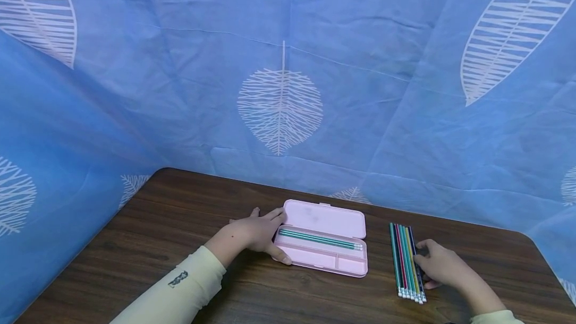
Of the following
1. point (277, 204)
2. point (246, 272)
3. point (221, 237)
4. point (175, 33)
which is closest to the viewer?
point (175, 33)

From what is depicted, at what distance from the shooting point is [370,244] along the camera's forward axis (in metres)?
0.585

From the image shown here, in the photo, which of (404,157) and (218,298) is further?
(404,157)

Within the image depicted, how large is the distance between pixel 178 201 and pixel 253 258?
0.249 m

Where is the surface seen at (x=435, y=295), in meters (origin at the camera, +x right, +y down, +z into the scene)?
(0.299, 0.299, 0.504)

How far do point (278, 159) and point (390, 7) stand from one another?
1.251 feet

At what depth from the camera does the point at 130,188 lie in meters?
0.605

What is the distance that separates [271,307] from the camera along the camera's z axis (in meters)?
0.455

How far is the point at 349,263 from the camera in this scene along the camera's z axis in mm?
523

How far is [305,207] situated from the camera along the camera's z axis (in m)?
0.635

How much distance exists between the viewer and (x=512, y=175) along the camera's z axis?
50.4 centimetres

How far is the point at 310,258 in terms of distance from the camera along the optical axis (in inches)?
20.55

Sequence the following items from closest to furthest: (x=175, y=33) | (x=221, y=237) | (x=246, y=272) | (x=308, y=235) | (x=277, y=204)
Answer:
(x=175, y=33), (x=221, y=237), (x=246, y=272), (x=308, y=235), (x=277, y=204)

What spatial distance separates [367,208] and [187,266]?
1.512 ft

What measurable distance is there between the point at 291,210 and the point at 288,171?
106 millimetres

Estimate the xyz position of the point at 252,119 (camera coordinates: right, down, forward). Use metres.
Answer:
(-0.072, -0.095, 0.514)

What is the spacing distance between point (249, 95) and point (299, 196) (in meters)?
0.331

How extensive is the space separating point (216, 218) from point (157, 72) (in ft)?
1.165

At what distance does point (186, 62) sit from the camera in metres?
0.412

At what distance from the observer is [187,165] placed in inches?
26.68

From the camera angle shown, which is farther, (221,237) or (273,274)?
(273,274)

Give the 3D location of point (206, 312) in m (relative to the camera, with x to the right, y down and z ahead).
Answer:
(-0.143, 0.295, 0.443)

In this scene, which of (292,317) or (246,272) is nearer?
(292,317)
